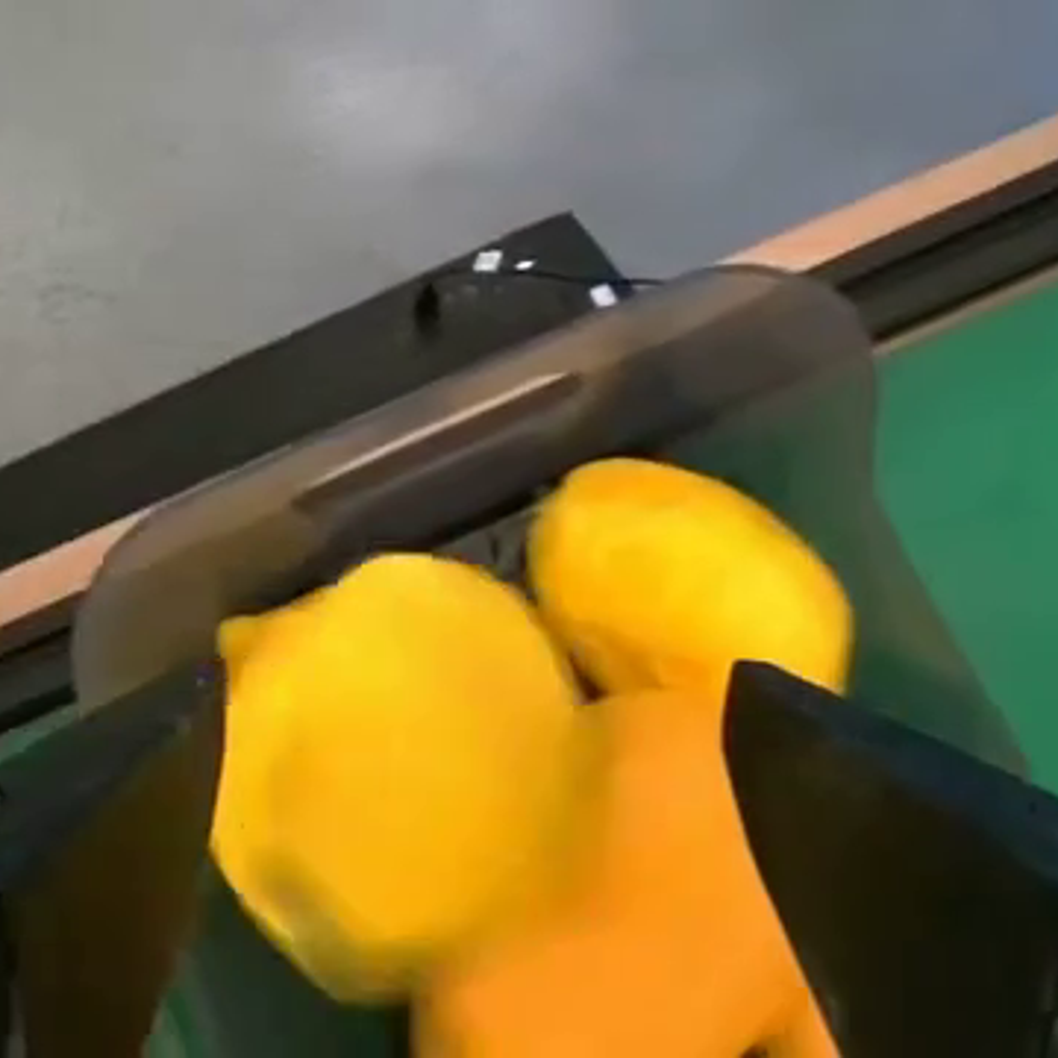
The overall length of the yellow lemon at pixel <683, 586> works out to 56 millimetres.
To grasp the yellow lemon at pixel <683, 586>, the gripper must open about 39 millimetres.
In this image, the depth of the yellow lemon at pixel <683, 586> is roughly 168 millimetres.
